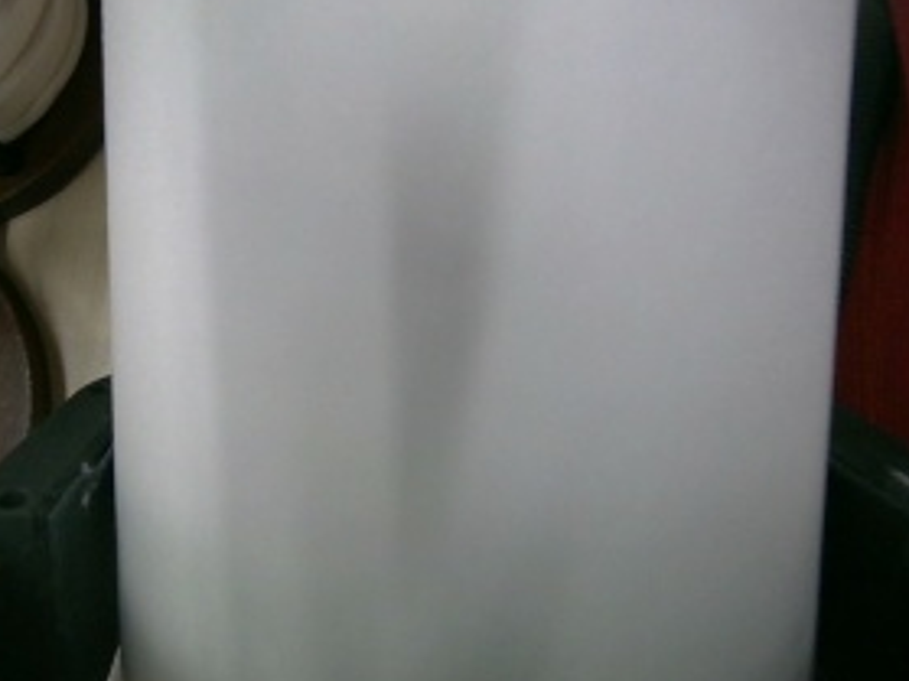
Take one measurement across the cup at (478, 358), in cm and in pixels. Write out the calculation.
True span ≈ 6.2 cm
Endpoints: (115, 358), (832, 358)
Span in the image = 832 − 115 = 717 px
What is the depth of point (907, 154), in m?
0.23
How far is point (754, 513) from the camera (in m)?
0.06
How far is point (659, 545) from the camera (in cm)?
5.3
